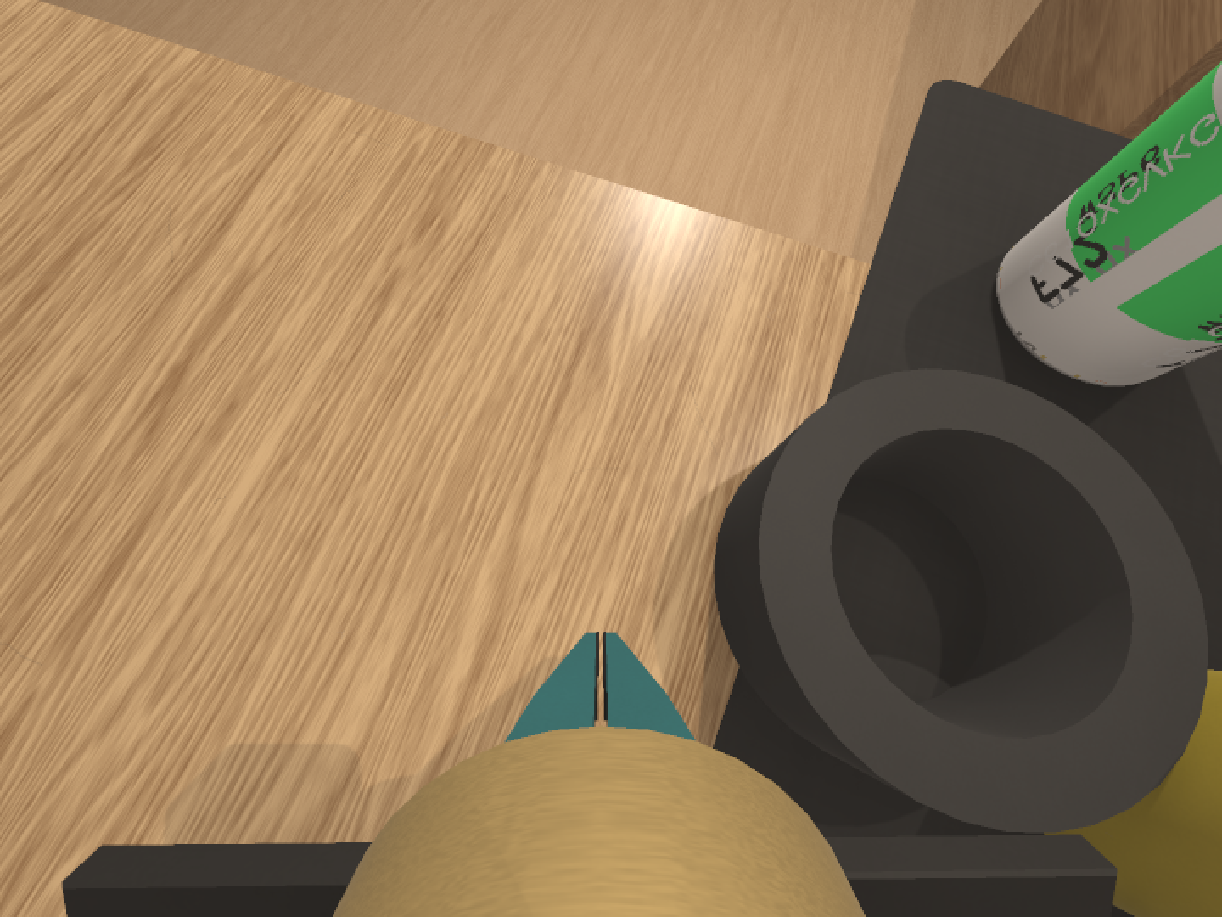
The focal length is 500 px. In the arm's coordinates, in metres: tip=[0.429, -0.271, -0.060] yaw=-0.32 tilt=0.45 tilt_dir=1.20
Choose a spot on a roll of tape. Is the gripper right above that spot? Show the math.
Roll of tape: pixel (1056, 588)
Going straight down, the gripper lands at: (599, 641)
Offset right in the picture: about 0.133 m
Offset up in the picture: about 0.015 m
Picture right, in the arm's axes = (cos(yaw), sin(yaw)) = (cos(-0.32), sin(-0.32)) = (0.949, -0.315)
Picture up, in the arm's axes = (-sin(yaw), cos(yaw)) = (0.315, 0.949)
Move = offset right * picture right + offset up * picture up = 0.133 * (0.949, -0.315) + 0.015 * (0.315, 0.949) = (0.131, -0.028) m
New position = tip + move = (0.429, -0.271) + (0.131, -0.028) = (0.560, -0.299) m
Length of the move = sqrt(0.131^2 + (-0.028)^2) = 0.134 m
Lined up (within 0.02 m)? 0.134 >= 0.02, so no
